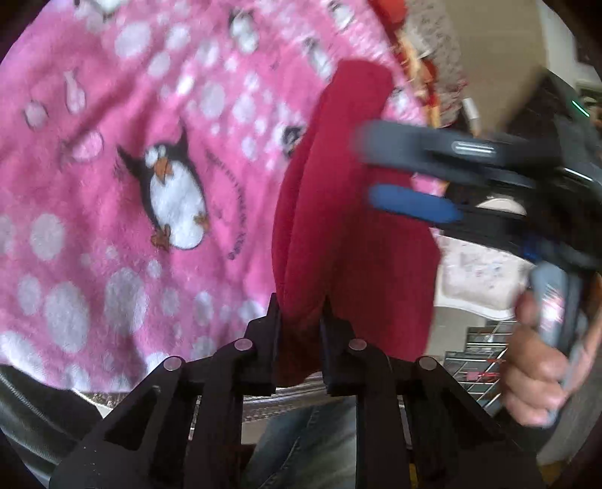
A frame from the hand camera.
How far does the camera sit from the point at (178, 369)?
6.3 cm
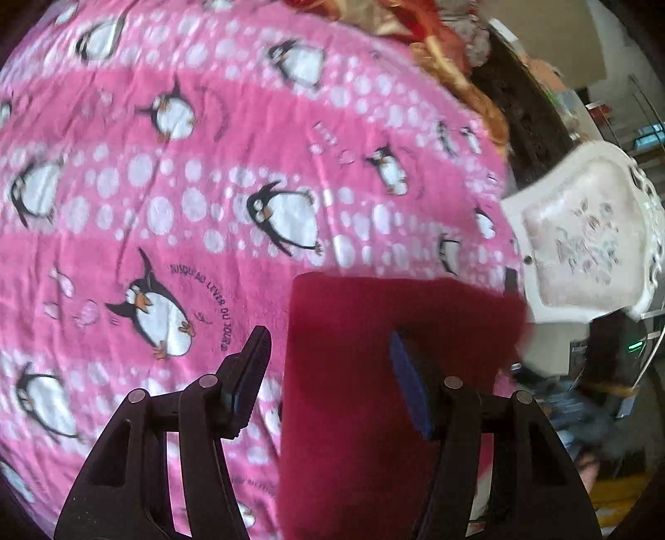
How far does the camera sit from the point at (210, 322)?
13.4 cm
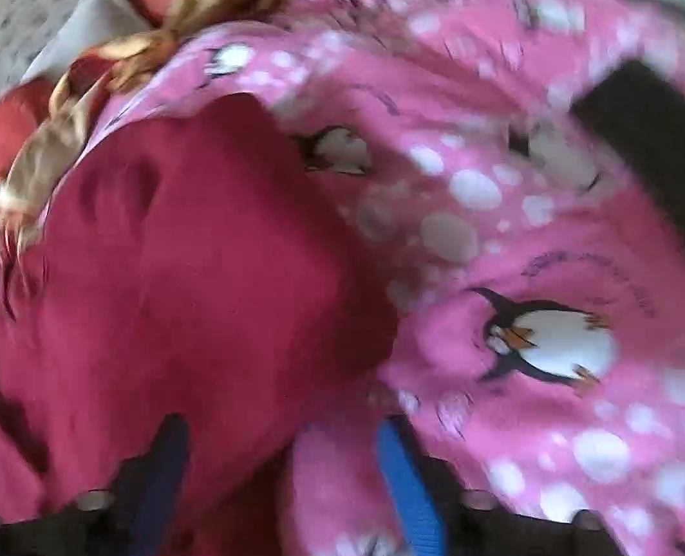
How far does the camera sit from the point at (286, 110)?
22.4 cm
